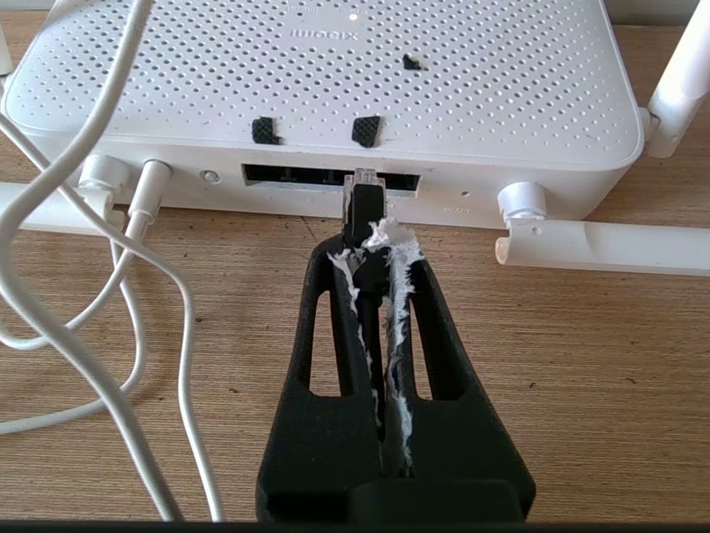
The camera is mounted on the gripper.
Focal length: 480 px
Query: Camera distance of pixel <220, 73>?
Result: 15.0 cm
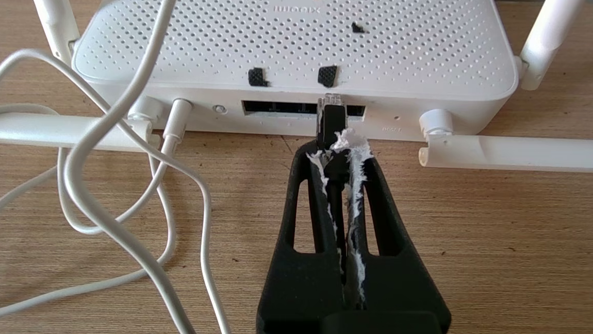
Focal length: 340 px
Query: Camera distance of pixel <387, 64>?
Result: 14.5 cm
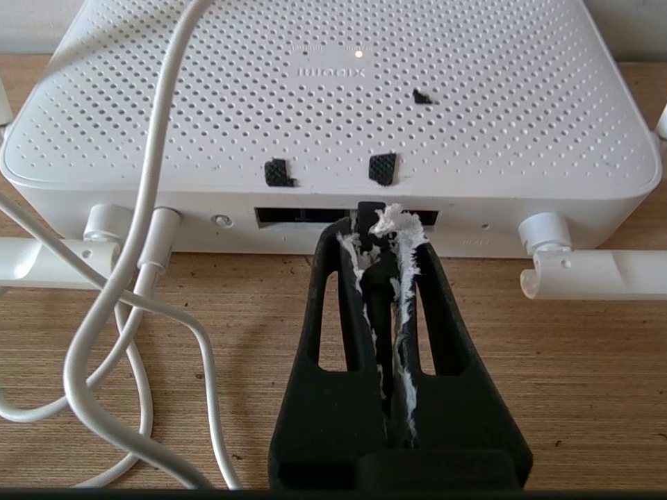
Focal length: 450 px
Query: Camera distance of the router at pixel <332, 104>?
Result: 14.1 cm
